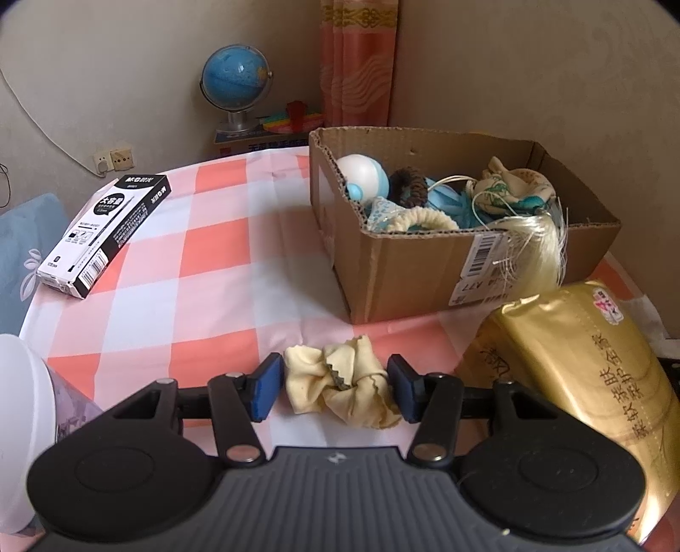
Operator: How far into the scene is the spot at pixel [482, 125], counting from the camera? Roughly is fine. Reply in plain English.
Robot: Close to 425mm.
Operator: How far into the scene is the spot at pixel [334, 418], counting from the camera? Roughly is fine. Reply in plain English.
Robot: Close to 147mm.
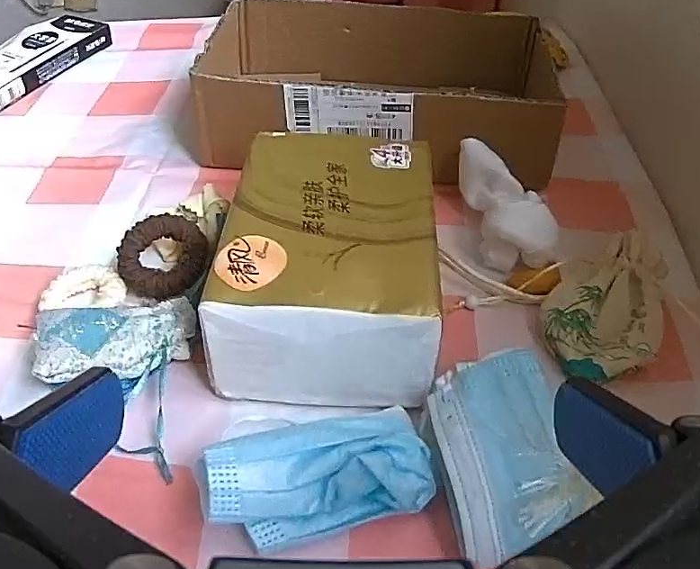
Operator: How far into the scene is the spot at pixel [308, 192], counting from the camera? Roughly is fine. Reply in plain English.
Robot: Close to 307mm.
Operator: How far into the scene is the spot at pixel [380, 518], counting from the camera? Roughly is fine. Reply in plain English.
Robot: Close to 253mm.
